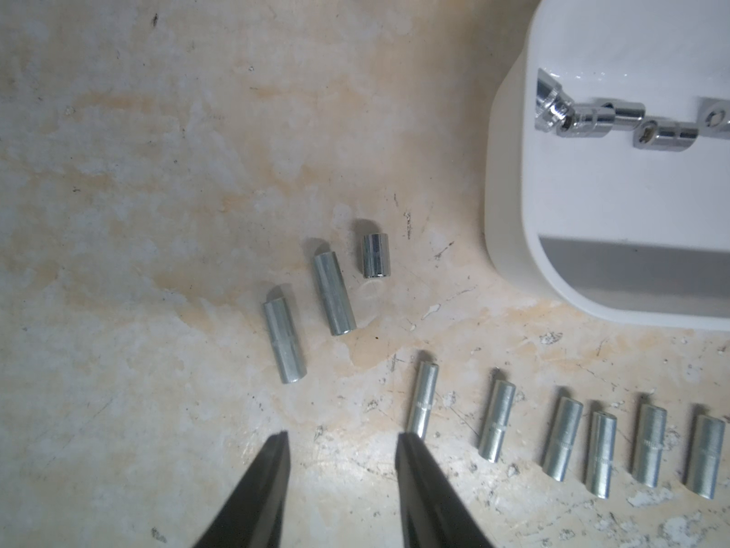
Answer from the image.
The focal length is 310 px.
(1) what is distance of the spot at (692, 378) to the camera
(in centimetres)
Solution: 21.4 centimetres
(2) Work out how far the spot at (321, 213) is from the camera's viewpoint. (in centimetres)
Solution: 20.2 centimetres
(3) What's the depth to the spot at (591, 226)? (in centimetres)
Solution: 21.1 centimetres
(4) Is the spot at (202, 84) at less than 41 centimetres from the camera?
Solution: yes
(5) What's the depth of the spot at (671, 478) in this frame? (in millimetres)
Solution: 211 millimetres
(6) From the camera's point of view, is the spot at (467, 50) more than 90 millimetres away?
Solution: yes
